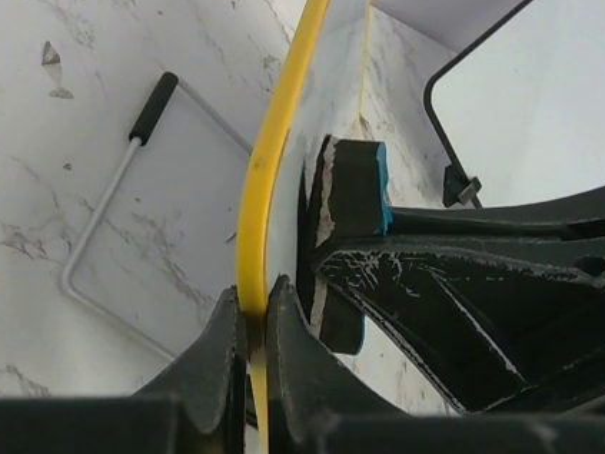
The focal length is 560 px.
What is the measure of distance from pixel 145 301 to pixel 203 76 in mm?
157

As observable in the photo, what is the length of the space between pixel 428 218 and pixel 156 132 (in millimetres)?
176

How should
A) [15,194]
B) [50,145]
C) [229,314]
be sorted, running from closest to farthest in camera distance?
[229,314], [15,194], [50,145]

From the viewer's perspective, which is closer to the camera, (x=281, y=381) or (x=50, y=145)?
(x=281, y=381)

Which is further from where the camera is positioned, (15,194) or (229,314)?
(15,194)

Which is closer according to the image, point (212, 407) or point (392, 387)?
point (212, 407)

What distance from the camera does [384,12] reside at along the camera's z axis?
2.100ft

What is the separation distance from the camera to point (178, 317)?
11.02 inches

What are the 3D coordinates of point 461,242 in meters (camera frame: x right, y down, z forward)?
(0.049, 0.005, 0.179)

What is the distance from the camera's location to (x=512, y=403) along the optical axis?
0.613ft

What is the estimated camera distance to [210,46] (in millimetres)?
369

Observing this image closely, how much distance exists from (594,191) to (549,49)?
0.465 meters

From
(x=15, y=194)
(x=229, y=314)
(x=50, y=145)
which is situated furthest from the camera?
(x=50, y=145)

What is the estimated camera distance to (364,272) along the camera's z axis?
0.179 m

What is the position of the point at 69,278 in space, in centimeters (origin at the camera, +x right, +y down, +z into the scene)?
(-10.2, 2.2, 23.7)

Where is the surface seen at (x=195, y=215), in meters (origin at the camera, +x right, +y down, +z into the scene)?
(-0.060, -0.006, 0.310)

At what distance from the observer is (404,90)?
61.2cm

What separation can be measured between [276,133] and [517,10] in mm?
536

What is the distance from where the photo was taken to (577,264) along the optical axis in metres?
0.171

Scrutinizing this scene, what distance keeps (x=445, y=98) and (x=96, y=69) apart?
35.4cm

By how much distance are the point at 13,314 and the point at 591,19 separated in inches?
25.41

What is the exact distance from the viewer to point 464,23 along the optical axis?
0.724 meters

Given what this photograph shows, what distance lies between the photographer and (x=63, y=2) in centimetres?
28.1
